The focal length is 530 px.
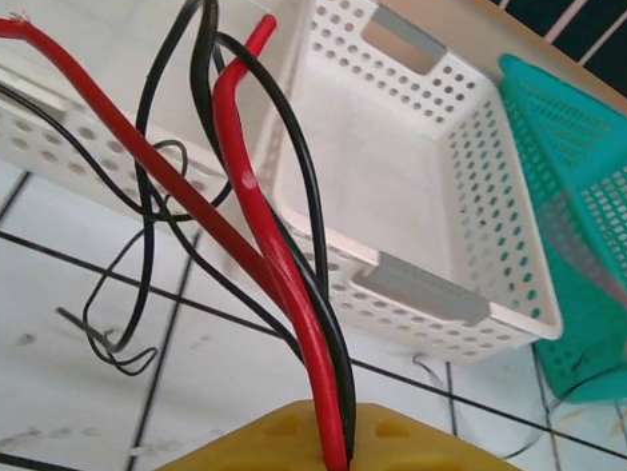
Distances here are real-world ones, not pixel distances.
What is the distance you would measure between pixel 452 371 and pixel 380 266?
14.9cm

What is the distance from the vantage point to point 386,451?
0.241ft

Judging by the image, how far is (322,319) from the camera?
7.0cm

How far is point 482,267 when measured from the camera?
0.414m

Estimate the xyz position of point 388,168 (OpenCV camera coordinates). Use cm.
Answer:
(6.8, -6.0, 47.8)

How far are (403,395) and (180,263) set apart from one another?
16.6 cm

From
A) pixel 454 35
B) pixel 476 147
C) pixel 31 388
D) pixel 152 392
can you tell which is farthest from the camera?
pixel 454 35

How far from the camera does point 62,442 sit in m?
0.229

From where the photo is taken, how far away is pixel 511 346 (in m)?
0.352

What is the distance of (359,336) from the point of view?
350 mm

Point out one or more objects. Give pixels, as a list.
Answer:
- red wire [250,204]

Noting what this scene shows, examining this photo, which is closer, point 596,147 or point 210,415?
point 210,415

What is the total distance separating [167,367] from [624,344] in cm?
30.4

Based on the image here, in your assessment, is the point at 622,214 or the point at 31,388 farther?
the point at 622,214

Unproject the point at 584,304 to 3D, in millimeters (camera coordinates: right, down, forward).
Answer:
(204, 52, 390)

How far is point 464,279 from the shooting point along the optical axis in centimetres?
42.5

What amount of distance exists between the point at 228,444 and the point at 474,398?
1.104ft

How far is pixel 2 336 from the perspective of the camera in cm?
24.1
